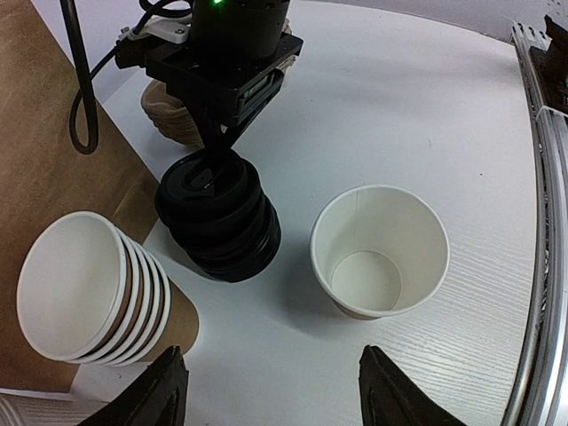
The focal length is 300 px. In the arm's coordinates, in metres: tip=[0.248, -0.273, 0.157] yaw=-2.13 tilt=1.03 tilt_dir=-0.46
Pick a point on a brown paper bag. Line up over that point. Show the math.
Brown paper bag: pixel (48, 181)
Where the gripper would land: (305, 376)
Gap right in the image: about -0.175 m
Gap up in the image: about 0.110 m
Image right, in the arm's axes = (cos(yaw), sin(yaw)) = (cos(-2.13), sin(-2.13)) = (-0.531, -0.848)
Image up, in the arm's axes = (-sin(yaw), cos(yaw)) = (0.848, -0.531)
Move = gap right * image right + gap up * image up = -0.175 * (-0.531, -0.848) + 0.110 * (0.848, -0.531) = (0.186, 0.090) m
Goal = tip + move = (0.248, -0.273) + (0.186, 0.090) = (0.434, -0.183) m
Length of the move = sqrt(0.186^2 + 0.090^2) = 0.207 m
Lined up already (within 0.02 m)? 0.207 >= 0.02, so no
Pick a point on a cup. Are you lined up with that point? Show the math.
Cup: pixel (379, 246)
Where the gripper would land: (305, 376)
Gap right in the image: about 0.070 m
Gap up in the image: about 0.105 m
Image right, in the arm's axes = (cos(yaw), sin(yaw)) = (cos(-2.13), sin(-2.13)) = (-0.531, -0.848)
Image up, in the arm's axes = (-sin(yaw), cos(yaw)) = (0.848, -0.531)
Move = gap right * image right + gap up * image up = 0.070 * (-0.531, -0.848) + 0.105 * (0.848, -0.531) = (0.052, -0.115) m
Goal = tip + move = (0.248, -0.273) + (0.052, -0.115) = (0.300, -0.388) m
Length of the move = sqrt(0.052^2 + (-0.115)^2) = 0.126 m
Lined up (within 0.02 m)? 0.126 >= 0.02, so no
